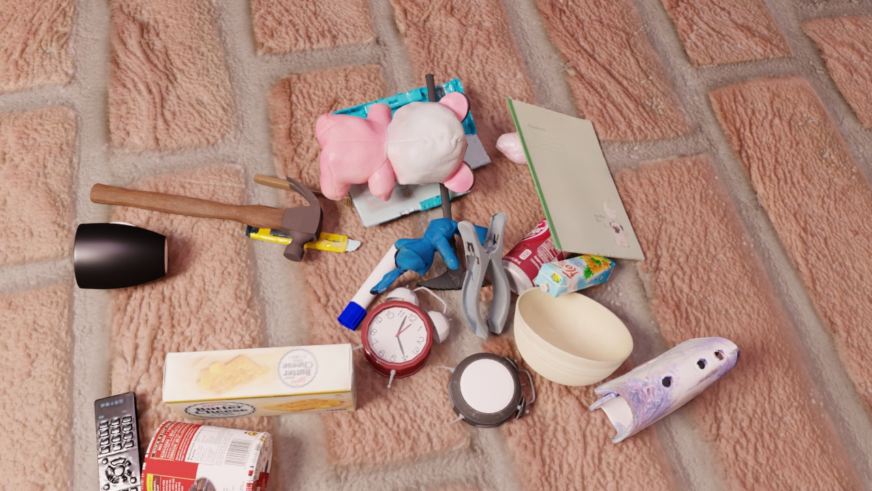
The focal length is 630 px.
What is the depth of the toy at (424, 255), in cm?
81.0
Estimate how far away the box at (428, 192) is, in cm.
92.8
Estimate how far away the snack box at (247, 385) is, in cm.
73.6
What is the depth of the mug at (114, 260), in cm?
81.8
